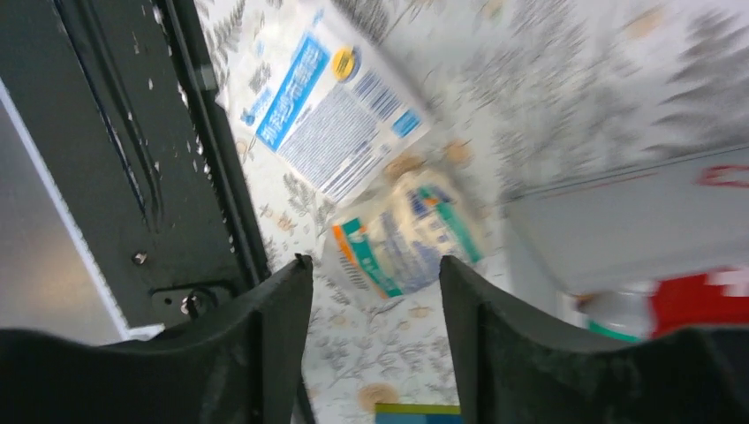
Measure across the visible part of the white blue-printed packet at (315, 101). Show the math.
True span ≈ 10.9 cm
Opposite edges: (255, 38), (381, 171)
Apparent span = √((381 − 255)² + (171 − 38)²) = 183 px
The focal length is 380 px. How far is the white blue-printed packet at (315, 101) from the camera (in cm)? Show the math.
Depth = focal length × true span ÷ apparent span = 380 × 10.9 ÷ 183 = 22.6 cm
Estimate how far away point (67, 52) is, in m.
0.245
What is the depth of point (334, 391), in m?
0.358
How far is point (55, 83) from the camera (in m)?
0.253
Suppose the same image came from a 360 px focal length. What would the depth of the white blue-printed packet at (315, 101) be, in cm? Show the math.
Depth = focal length × true span ÷ apparent span = 360 × 10.9 ÷ 183 = 21.4 cm
